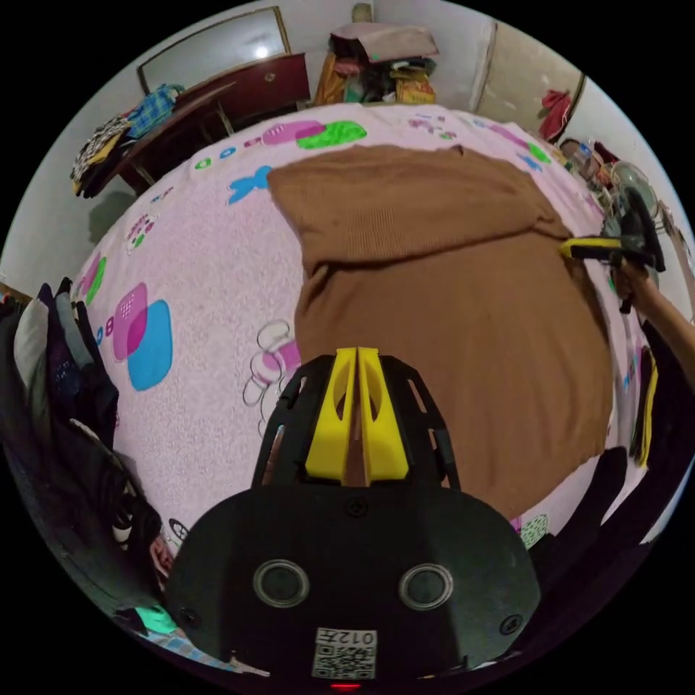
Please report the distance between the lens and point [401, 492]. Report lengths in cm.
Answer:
Estimated at 5.0 centimeters.
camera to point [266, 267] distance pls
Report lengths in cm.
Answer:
I'd say 24.7 centimeters.
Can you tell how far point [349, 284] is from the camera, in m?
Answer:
It's 0.229 meters away.
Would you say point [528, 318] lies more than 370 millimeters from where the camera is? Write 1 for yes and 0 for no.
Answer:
0
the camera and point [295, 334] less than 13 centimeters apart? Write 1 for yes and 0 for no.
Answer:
0
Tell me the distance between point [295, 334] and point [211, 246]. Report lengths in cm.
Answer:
roughly 22.3 centimeters
